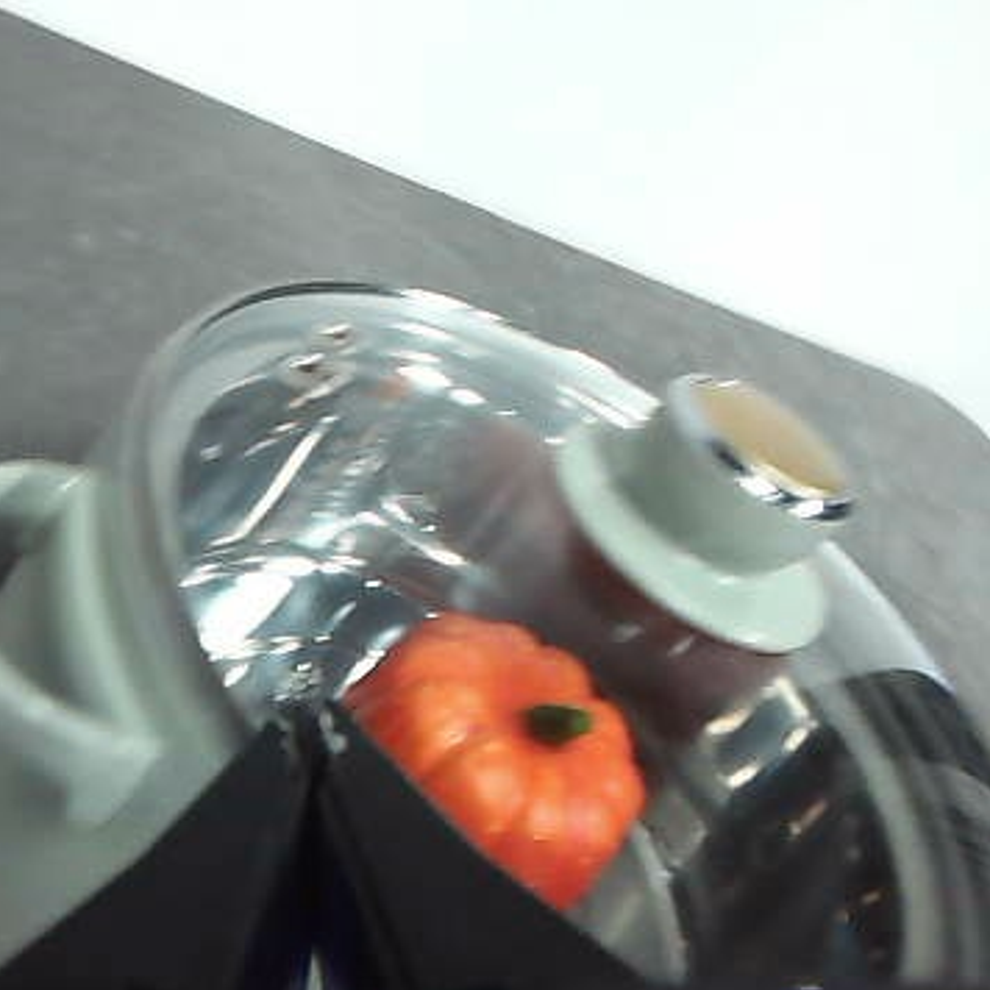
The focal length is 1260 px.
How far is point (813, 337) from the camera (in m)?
1.114
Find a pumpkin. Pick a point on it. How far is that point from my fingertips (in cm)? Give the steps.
Where the fingertips would meet: at (309, 743), depth ≈ 13.3 cm
Pumpkin: at (510, 749), depth ≈ 30.6 cm
Ahead = object depth − fingertip depth = 30.6 − 13.3 = 17.3 cm
Right of the fingertips ≈ 4.9 cm
Down from the fingertips ≈ 3.6 cm
Total distance = √(ahead² + right² + down²) = √(17.3² + 4.9² + 3.6²) = 18.3 cm
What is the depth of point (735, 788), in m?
0.375
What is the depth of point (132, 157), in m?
0.687
